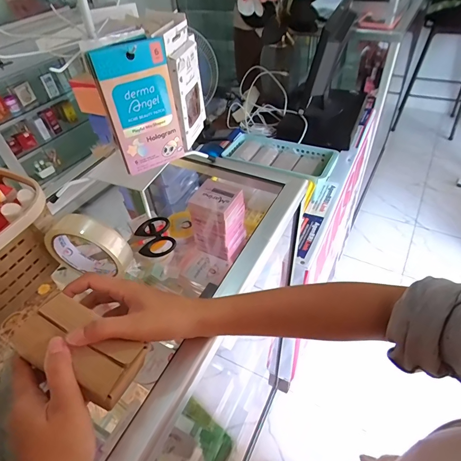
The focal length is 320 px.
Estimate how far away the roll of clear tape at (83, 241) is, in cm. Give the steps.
Edges: (50, 227), (127, 267)
Real span ≈ 10.4 cm
Span in the image = √((127 - 50)² + (267 - 227)²) = 87 px
Depth = focal length × real span / span in the image = 320 × 10.4 / 87 = 38.3 cm
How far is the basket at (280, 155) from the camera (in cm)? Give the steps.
Edges: (228, 145), (333, 169)
Real span ≈ 30.4 cm
Span in the image = √((333 - 228)² + (169 - 145)²) = 108 px
Depth = focal length × real span / span in the image = 320 × 30.4 / 108 = 90.1 cm
